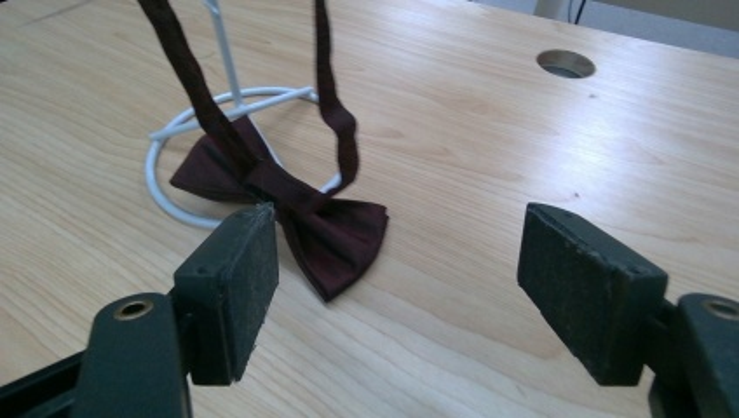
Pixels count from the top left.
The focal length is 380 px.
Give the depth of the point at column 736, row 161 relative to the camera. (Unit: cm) Maybe 25.1 centimetres.
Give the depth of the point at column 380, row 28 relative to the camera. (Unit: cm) Maybe 36.9 centimetres.
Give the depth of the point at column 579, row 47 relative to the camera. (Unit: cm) Maybe 35.0 centimetres.
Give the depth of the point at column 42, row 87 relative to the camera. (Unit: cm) Maybe 30.2 centimetres.
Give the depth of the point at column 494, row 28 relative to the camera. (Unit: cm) Maybe 37.3 centimetres.
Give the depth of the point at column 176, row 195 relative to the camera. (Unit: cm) Maybe 22.8 centimetres.
